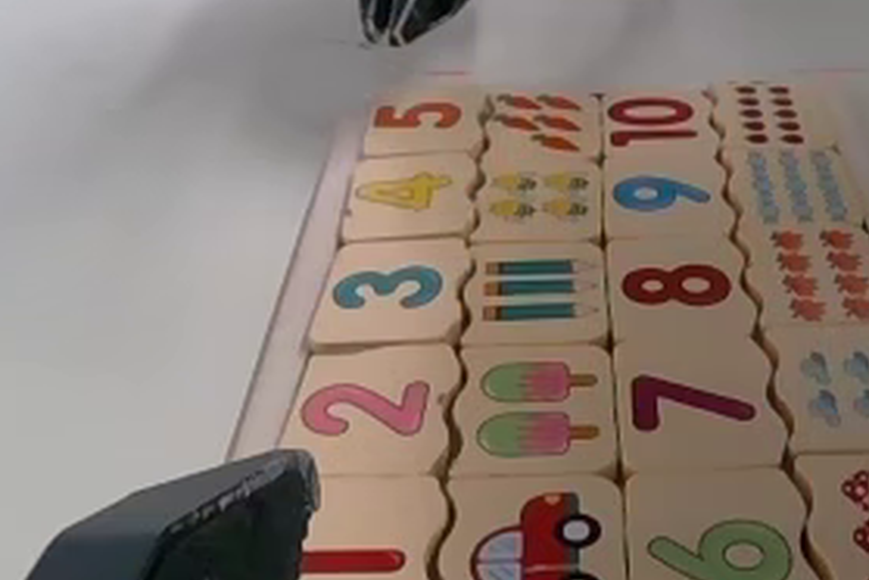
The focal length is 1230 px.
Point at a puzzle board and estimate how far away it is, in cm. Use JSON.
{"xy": [721, 475], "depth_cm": 20.1}
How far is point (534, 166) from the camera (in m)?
0.285
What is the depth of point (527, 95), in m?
0.316
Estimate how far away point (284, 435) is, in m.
0.211
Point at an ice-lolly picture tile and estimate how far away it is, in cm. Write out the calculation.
Pixel: (534, 559)
Endpoints: (440, 569), (624, 569)
Apparent size = 624 - 440 = 184 px
Real size ≈ 2.8 cm
Distance from the camera = focal length × real size / apparent size = 1230 × 2.8 / 184 = 18.7 cm
